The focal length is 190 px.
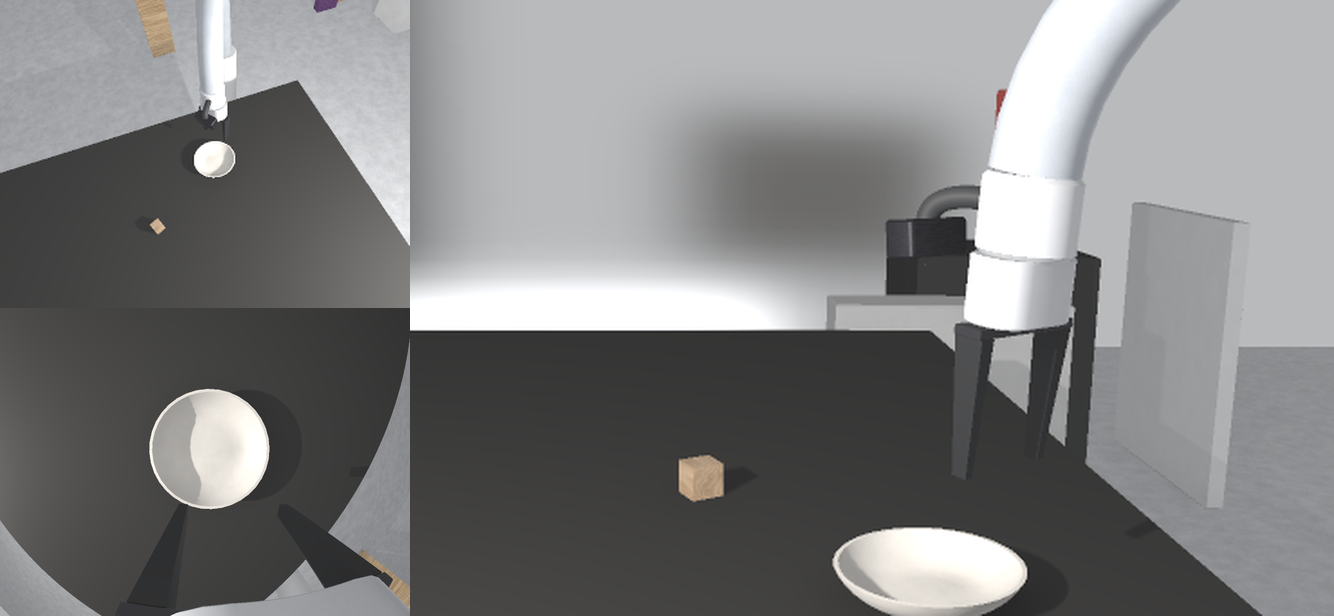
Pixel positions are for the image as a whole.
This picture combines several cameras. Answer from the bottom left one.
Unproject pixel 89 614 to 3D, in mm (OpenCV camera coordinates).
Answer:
(-1091, 1447, 1219)

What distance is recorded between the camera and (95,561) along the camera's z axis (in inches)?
9.35

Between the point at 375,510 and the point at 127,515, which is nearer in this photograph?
the point at 127,515

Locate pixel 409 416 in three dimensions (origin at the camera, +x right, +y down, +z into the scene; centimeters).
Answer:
(177.5, -39.2, 98.9)

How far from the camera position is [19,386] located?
0.206 m

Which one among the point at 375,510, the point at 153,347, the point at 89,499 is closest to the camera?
the point at 153,347

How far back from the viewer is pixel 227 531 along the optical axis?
0.750 feet

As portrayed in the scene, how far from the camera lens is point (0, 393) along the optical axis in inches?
8.11

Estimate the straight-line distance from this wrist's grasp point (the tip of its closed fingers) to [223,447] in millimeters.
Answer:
99

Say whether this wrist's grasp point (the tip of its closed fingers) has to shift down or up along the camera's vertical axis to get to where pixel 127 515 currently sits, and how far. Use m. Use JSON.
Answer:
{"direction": "down", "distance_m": 0.035}

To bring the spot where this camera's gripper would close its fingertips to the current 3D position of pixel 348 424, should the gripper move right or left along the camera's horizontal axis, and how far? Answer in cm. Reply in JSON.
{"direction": "right", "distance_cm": 17.4}

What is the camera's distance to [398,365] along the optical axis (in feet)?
0.644

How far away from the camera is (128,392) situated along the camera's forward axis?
8.26 inches

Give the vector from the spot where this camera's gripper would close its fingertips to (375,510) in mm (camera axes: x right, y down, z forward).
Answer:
(1320, 346, 954)

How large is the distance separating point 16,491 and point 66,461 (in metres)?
0.151

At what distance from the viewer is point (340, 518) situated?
108.5 centimetres

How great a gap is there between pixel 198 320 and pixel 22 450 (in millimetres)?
330

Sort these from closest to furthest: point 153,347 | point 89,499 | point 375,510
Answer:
point 153,347 < point 89,499 < point 375,510

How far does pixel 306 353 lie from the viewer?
20.2 centimetres

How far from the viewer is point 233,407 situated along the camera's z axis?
19.7cm

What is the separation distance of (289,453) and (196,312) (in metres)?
0.213

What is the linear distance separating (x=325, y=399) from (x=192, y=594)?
1.068 ft

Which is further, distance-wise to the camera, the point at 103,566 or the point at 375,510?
the point at 375,510

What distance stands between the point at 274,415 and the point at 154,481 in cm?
15.9

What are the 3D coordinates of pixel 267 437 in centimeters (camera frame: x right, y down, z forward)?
(6.4, -2.5, 19.1)

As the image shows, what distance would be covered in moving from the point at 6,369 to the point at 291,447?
50.7cm
